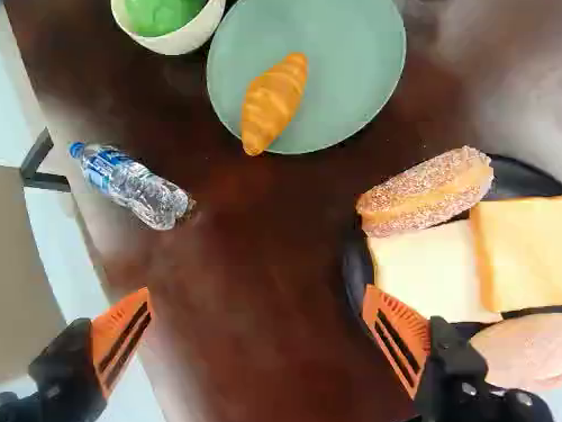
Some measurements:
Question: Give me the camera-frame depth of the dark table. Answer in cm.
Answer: About 36.1cm from the camera.

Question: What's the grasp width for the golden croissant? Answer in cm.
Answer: 6.4cm

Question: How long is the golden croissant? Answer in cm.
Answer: That's around 13.1cm.

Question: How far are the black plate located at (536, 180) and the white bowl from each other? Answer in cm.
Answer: 45.4cm

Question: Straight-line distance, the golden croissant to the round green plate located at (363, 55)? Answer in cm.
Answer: Estimated: 14.0cm.

